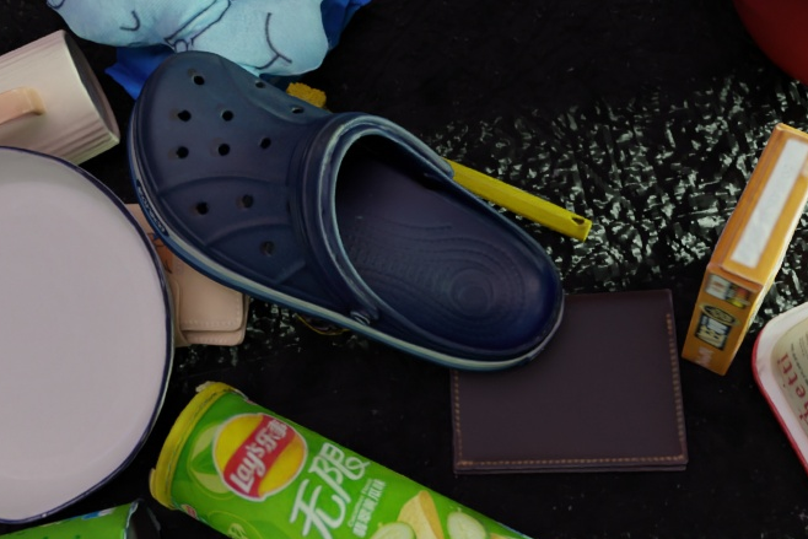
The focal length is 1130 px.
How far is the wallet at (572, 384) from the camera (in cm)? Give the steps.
Edges: (450, 386), (681, 386)
True size ≈ 12.3 cm
Size in pixels = 681 − 450 = 231 px
Depth = focal length × true size ÷ size in pixels = 1130 × 12.3 ÷ 231 = 60.2 cm
